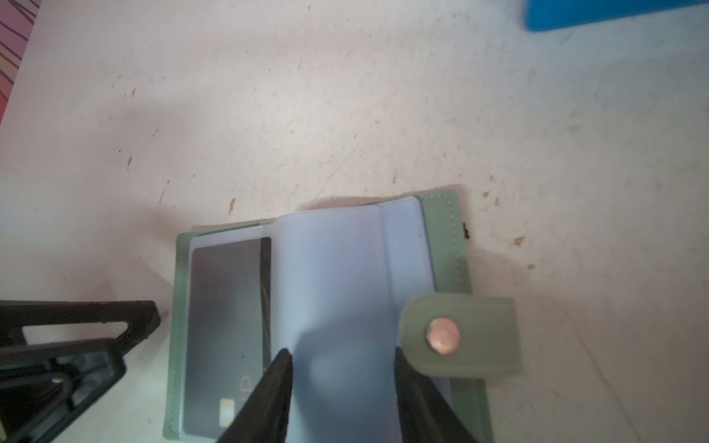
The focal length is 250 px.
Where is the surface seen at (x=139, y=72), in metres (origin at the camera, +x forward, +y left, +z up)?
(0.218, 0.176, 0.122)

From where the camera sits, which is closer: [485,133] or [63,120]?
[485,133]

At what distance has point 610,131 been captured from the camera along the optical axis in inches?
3.47

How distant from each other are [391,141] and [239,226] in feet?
0.305

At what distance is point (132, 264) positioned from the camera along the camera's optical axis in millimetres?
179

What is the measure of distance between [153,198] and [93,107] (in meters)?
0.146

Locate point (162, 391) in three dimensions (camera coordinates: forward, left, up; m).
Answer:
(0.150, 0.107, -0.097)

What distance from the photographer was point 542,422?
3.27 inches

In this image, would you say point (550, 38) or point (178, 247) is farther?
point (178, 247)

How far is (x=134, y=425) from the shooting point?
15.4 centimetres

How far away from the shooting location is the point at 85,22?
0.283 meters

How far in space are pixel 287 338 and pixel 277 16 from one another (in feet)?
0.596

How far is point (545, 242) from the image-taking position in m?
0.090

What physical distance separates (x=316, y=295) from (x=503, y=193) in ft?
0.274

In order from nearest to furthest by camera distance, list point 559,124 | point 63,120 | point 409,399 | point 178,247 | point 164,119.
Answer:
point 409,399, point 559,124, point 178,247, point 164,119, point 63,120

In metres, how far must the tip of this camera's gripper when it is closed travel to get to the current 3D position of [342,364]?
0.002

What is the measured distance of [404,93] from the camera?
0.120 m

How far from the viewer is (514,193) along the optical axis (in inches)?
3.80

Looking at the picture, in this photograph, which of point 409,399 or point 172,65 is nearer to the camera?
point 409,399

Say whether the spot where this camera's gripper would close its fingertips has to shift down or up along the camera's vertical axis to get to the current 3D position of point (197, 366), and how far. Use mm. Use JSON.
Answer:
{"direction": "down", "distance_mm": 20}

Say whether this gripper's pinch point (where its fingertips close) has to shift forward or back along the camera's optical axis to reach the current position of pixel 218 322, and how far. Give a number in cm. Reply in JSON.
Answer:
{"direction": "forward", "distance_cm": 3.2}

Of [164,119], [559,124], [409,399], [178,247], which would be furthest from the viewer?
[164,119]

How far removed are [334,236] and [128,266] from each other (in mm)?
169

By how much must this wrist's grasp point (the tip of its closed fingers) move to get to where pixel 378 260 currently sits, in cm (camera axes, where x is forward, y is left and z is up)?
(0.9, -1.7, 3.5)

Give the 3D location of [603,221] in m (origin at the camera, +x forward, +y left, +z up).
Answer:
(0.085, -0.091, 0.000)

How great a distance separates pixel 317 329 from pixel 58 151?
0.339m

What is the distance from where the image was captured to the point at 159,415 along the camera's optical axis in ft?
0.483
